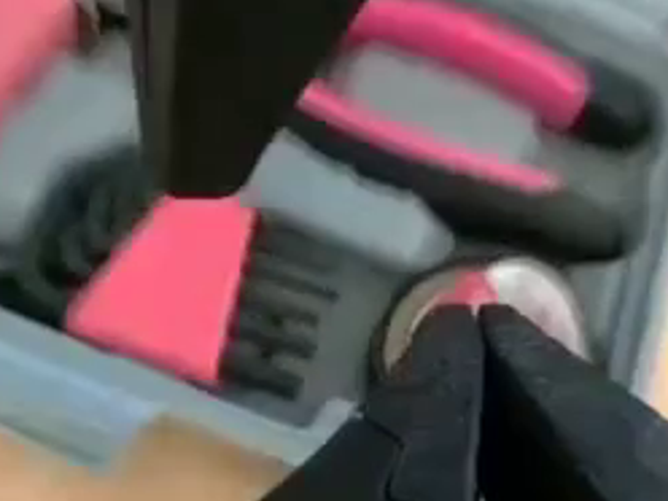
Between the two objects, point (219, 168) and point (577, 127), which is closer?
point (219, 168)

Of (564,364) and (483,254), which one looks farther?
(483,254)

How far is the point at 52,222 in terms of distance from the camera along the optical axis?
17.0 centimetres

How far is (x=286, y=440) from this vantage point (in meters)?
0.153

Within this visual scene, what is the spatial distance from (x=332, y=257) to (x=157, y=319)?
0.036 meters

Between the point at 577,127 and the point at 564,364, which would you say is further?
the point at 577,127

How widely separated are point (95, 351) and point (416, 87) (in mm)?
90

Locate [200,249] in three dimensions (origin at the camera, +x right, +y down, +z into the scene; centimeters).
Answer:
(-2.5, 0.0, 16.7)

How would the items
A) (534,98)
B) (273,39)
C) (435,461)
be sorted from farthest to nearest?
1. (534,98)
2. (273,39)
3. (435,461)

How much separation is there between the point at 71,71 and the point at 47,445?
78 millimetres

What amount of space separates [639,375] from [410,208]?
57mm

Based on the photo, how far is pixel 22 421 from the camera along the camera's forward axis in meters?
0.151

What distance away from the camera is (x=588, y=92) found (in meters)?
0.197

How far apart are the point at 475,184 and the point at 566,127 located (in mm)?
37

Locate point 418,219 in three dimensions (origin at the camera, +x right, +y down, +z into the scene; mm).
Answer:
(17, -6, 175)

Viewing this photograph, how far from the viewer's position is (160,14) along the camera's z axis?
0.117 m

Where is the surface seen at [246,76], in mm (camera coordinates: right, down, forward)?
(-12, -24, 121)

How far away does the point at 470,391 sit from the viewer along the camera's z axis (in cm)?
8.2

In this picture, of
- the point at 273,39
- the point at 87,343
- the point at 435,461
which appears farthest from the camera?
the point at 87,343

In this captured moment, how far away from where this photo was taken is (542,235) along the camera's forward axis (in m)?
0.179

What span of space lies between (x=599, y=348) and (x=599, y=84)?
0.208 feet

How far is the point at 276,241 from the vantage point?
17.2 centimetres

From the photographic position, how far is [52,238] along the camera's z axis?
16.9cm
